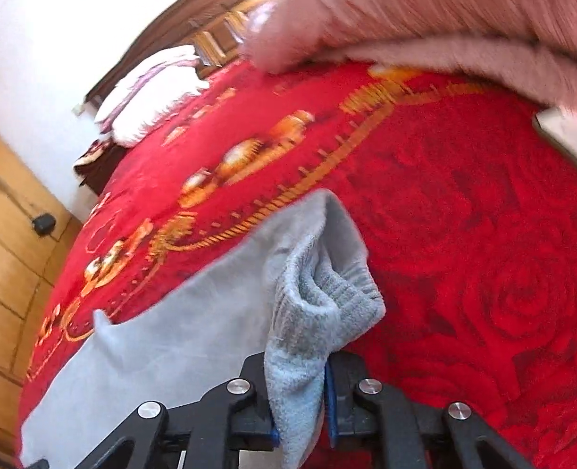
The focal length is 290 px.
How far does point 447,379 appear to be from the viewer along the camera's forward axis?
108 mm

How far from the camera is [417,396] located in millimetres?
110

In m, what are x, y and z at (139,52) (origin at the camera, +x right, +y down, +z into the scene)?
(-1.078, -1.317, 1.582)

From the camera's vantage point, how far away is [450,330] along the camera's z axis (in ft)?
0.40

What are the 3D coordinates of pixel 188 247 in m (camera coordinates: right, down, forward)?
(-0.109, 0.013, 0.303)

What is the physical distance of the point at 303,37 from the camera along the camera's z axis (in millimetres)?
446

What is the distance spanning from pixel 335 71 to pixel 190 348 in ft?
1.65

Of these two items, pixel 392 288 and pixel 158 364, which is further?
pixel 158 364

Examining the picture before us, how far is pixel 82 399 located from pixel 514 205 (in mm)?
426

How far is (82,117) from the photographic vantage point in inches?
69.36

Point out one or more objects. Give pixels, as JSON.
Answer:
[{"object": "pants", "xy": [324, 307]}, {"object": "pink checked quilt", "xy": [470, 4]}]

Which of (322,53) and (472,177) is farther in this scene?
(322,53)

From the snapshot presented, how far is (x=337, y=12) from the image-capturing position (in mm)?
347

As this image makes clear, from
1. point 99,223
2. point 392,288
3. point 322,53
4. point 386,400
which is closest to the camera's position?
point 386,400

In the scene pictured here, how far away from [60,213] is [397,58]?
2.79m

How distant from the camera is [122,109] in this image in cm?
128.2

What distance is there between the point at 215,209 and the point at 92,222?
2.497ft

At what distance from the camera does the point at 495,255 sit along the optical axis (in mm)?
131
